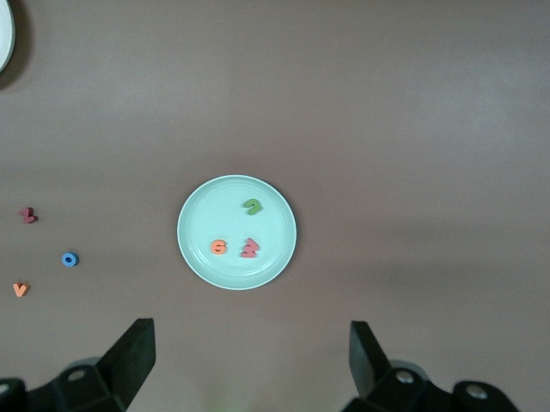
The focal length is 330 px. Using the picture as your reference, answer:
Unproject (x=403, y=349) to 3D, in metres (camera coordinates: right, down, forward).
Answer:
(0.235, 0.265, 0.614)

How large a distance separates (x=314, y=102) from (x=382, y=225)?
9.32 inches

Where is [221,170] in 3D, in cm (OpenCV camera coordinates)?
(-9.4, -6.2, 55.9)

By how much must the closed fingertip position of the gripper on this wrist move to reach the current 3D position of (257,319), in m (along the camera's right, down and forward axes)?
(-0.025, 0.147, 0.446)

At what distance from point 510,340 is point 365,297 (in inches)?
11.15

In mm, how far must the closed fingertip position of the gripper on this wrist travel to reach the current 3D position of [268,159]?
414

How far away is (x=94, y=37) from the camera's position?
523mm

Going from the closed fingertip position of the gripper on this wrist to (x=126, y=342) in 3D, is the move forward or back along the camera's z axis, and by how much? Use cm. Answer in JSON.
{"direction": "back", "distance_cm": 4.1}

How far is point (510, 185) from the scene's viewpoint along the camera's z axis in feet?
1.815

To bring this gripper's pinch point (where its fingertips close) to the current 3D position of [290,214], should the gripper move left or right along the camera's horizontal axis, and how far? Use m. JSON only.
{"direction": "right", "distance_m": 0.033}

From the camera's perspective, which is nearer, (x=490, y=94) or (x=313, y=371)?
(x=490, y=94)

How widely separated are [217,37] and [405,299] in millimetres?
545

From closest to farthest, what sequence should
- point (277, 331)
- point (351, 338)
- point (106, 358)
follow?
point (106, 358) → point (351, 338) → point (277, 331)

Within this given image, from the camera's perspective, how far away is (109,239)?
1.926ft

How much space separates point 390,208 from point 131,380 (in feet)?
1.668

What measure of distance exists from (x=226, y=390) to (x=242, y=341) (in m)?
0.112

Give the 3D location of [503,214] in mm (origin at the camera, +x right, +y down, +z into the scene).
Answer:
(386, 12, 562)

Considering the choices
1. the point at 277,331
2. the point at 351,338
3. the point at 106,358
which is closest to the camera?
the point at 106,358

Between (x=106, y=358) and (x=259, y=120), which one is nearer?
(x=106, y=358)

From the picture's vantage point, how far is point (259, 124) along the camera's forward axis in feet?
1.781

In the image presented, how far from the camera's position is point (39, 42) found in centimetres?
52.7

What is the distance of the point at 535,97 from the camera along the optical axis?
52.6 cm

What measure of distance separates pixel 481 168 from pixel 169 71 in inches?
21.07

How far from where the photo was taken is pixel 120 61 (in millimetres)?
529

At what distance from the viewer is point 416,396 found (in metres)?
0.095

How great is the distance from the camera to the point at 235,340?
0.619 meters

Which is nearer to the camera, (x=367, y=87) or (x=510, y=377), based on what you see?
(x=367, y=87)
